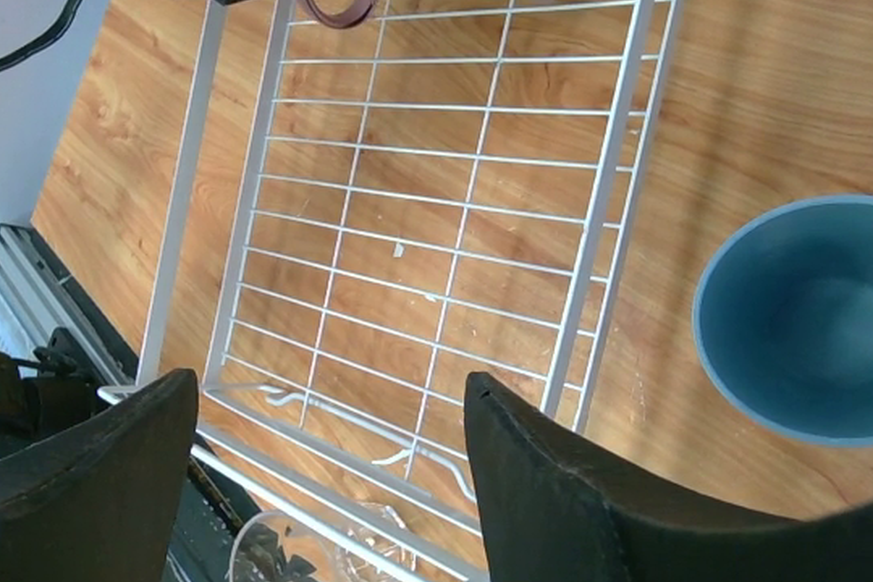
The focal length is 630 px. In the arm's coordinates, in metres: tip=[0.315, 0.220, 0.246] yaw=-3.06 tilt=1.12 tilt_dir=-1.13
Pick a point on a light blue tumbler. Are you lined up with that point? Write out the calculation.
Light blue tumbler: pixel (786, 299)
Going straight down, the gripper lands at: (600, 389)
Gap right in the picture: about 0.087 m
Gap up in the picture: about 0.041 m
Picture right, in the arm's axes = (cos(yaw), sin(yaw)) = (cos(-3.06), sin(-3.06)) = (-0.997, -0.082)
Picture up, in the arm's axes = (-sin(yaw), cos(yaw)) = (0.082, -0.997)
Move = gap right * picture right + gap up * picture up = 0.087 * (-0.997, -0.082) + 0.041 * (0.082, -0.997) = (-0.083, -0.048) m
Goal = tip + move = (0.315, 0.220) + (-0.083, -0.048) = (0.232, 0.172) m
Distance to move = sqrt((-0.083)^2 + (-0.048)^2) = 0.096 m
Lined up (within 0.02 m)? 0.096 >= 0.02, so no
